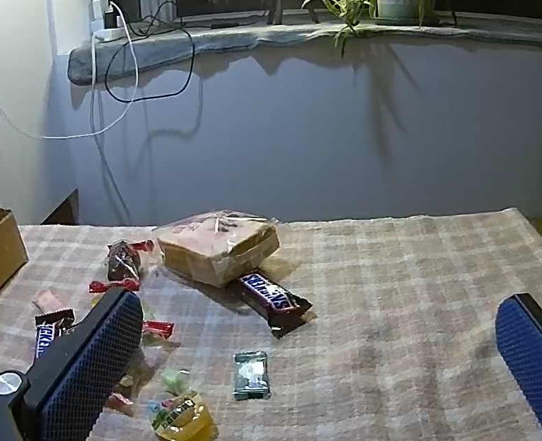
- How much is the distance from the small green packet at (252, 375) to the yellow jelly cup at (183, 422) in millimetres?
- about 69 millimeters
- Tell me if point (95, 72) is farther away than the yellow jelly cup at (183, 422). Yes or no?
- yes
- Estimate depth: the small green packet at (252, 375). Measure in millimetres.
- about 305 millimeters
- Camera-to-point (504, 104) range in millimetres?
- about 782 millimeters
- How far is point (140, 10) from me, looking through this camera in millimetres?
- about 1389 millimeters
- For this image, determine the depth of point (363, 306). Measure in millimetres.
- about 365 millimeters
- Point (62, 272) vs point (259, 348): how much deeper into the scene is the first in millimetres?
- about 102 millimeters
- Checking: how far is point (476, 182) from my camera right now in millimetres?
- about 869 millimeters
